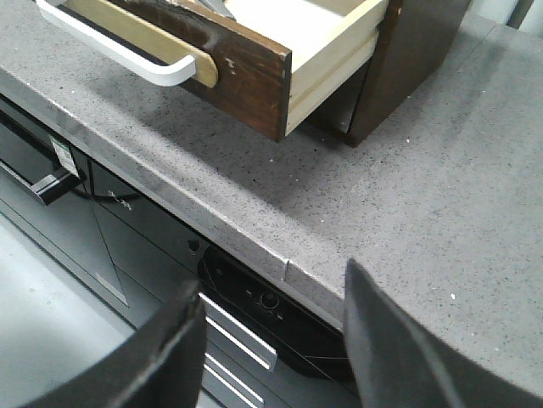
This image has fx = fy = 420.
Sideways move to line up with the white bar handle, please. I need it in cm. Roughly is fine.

About 8 centimeters left, I think.

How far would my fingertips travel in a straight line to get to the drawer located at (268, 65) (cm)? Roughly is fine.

About 21 centimeters from the drawer located at (268, 65).

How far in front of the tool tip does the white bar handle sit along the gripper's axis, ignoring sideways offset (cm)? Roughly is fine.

Close to 22 centimeters.

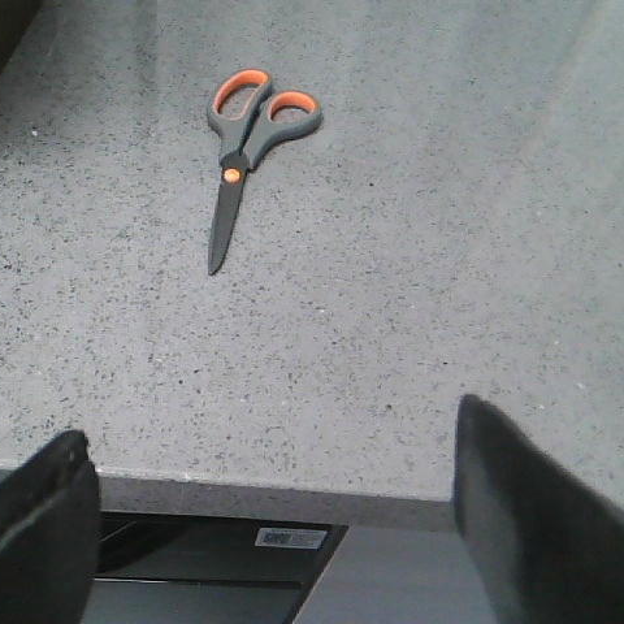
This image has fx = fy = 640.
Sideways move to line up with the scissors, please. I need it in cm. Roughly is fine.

About 2 centimeters left, I think.

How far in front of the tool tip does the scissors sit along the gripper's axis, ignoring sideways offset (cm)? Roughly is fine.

Close to 36 centimeters.

